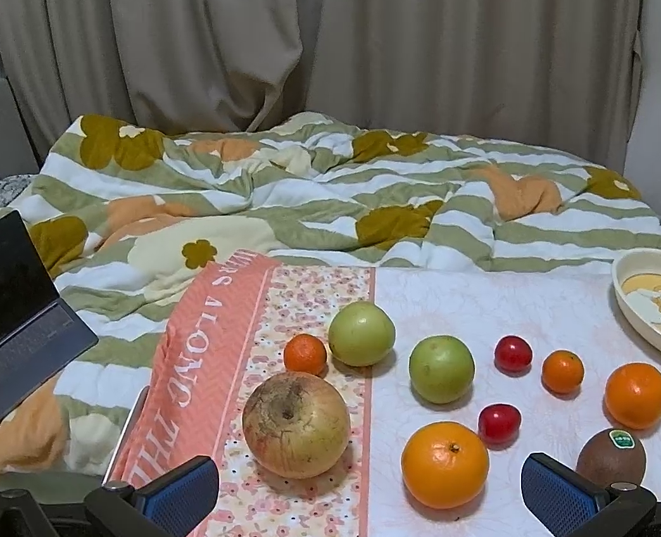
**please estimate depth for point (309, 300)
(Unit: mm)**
roughly 472 mm

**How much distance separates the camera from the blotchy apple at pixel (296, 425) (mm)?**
roughly 280 mm

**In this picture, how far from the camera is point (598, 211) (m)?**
roughly 1.000 m

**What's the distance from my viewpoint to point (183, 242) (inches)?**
roughly 34.1 in

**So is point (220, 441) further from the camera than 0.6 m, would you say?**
no

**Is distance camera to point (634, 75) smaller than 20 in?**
no

